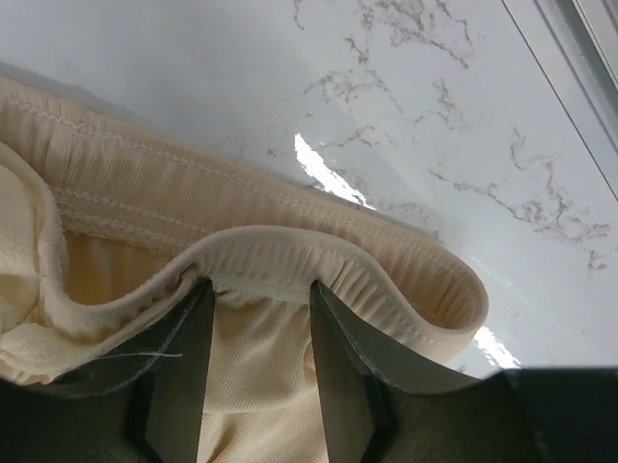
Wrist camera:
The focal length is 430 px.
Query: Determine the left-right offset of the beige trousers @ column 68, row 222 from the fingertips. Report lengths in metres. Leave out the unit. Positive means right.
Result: -0.060
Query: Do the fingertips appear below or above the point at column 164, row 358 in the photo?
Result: above
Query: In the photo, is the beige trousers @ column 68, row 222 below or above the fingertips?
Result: above
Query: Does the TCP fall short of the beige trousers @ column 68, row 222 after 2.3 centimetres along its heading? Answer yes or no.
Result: no
